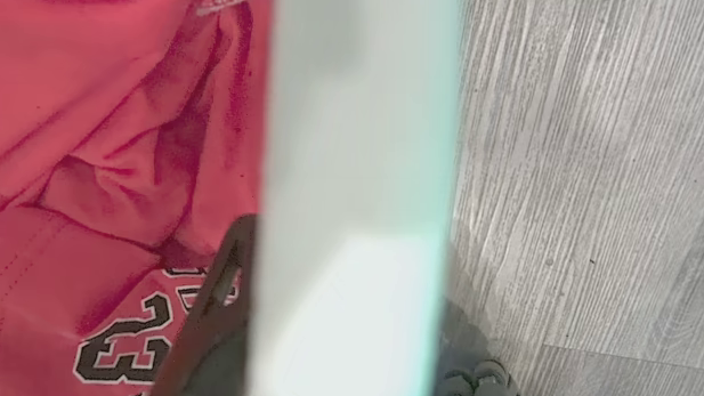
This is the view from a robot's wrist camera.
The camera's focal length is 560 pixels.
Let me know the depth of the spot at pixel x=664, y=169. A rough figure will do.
15 in
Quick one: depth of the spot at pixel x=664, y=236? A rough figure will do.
16 in
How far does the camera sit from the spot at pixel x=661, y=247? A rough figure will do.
16 in
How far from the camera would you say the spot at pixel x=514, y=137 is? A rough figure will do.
15 in
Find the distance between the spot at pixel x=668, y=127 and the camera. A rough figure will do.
15 in
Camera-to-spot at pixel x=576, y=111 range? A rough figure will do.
15 in
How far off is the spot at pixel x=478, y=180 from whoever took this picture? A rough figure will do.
15 in
